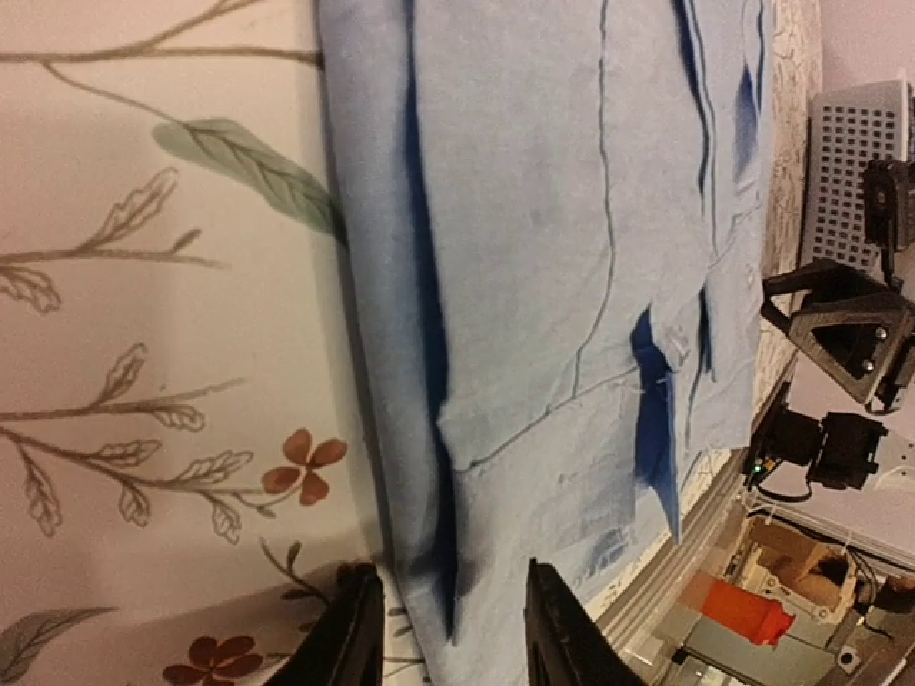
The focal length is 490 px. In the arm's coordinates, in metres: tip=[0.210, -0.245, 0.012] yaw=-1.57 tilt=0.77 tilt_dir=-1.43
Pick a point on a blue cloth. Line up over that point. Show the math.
Blue cloth: at (554, 167)
Where the gripper would land: (429, 564)
Offset right in the picture ≈ 0.032 m
Offset up in the picture ≈ 0.081 m
Picture right, in the arm's axes = (cos(yaw), sin(yaw)) = (cos(-1.57), sin(-1.57)) = (0.001, -1.000)
Picture up, in the arm's axes = (-sin(yaw), cos(yaw)) = (1.000, 0.001)
Move = offset right × picture right + offset up × picture up = 0.032 × (0.001, -1.000) + 0.081 × (1.000, 0.001) = (0.081, -0.032) m
Goal = tip + move = (0.210, -0.245) + (0.081, -0.032) = (0.291, -0.277) m
Distance to move = √(0.081² + (-0.032)²) = 0.087 m
Already lined up (within 0.02 m)? 0.087 ≥ 0.02, so no
